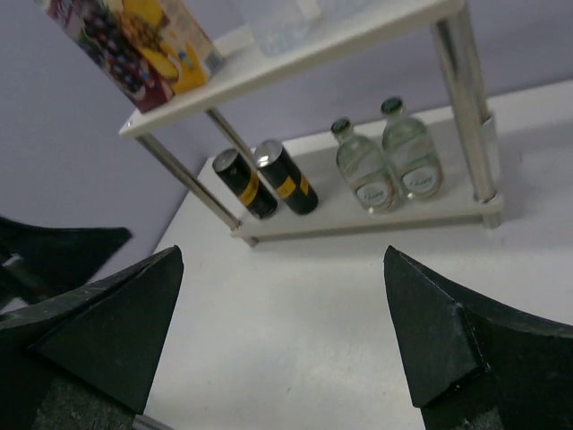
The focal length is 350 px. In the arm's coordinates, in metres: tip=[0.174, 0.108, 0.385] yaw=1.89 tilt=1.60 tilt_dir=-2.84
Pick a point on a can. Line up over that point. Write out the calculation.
Can: pixel (273, 160)
Going straight down, the gripper lands at: (460, 426)
Offset right in the image ≈ -0.139 m
Offset up in the image ≈ 0.335 m
Image right, in the arm's axes = (cos(yaw), sin(yaw)) = (cos(1.89), sin(1.89)) = (-0.314, 0.949)
Image up, in the arm's axes = (-sin(yaw), cos(yaw)) = (-0.949, -0.314)
Move = offset right · image right + offset up · image up = -0.139 · (-0.314, 0.949) + 0.335 · (-0.949, -0.314) = (-0.274, -0.237) m
Goal = tip + move = (0.174, 0.108) + (-0.274, -0.237) = (-0.100, -0.129) m
Length of the move = √((-0.274)² + (-0.237)²) = 0.362 m
Lined up to begin with (within 0.02 m)? 0.362 ≥ 0.02, so no
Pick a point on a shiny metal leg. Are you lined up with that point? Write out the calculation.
Shiny metal leg: pixel (454, 40)
Going straight down, the gripper lands at: (460, 426)
Offset right in the image ≈ 0.126 m
Offset up in the image ≈ 0.249 m
Image right, in the arm's axes = (cos(yaw), sin(yaw)) = (cos(1.89), sin(1.89)) = (-0.314, 0.949)
Image up, in the arm's axes = (-sin(yaw), cos(yaw)) = (-0.949, -0.314)
Move = offset right · image right + offset up · image up = 0.126 · (-0.314, 0.949) + 0.249 · (-0.949, -0.314) = (-0.276, 0.041) m
Goal = tip + move = (0.174, 0.108) + (-0.276, 0.041) = (-0.102, 0.149) m
Length of the move = √((-0.276)² + 0.041²) = 0.279 m
Lined up (within 0.02 m)? 0.279 ≥ 0.02, so no
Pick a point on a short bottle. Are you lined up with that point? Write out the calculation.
Short bottle: pixel (363, 166)
Going straight down, the gripper lands at: (460, 426)
Offset right in the image ≈ -0.012 m
Offset up in the image ≈ 0.281 m
Image right, in the arm's axes = (cos(yaw), sin(yaw)) = (cos(1.89), sin(1.89)) = (-0.314, 0.949)
Image up, in the arm's axes = (-sin(yaw), cos(yaw)) = (-0.949, -0.314)
Move = offset right · image right + offset up · image up = -0.012 · (-0.314, 0.949) + 0.281 · (-0.949, -0.314) = (-0.263, -0.100) m
Goal = tip + move = (0.174, 0.108) + (-0.263, -0.100) = (-0.089, 0.008) m
Length of the move = √((-0.263)² + (-0.100)²) = 0.281 m
Lined up (within 0.02 m)? 0.281 ≥ 0.02, so no
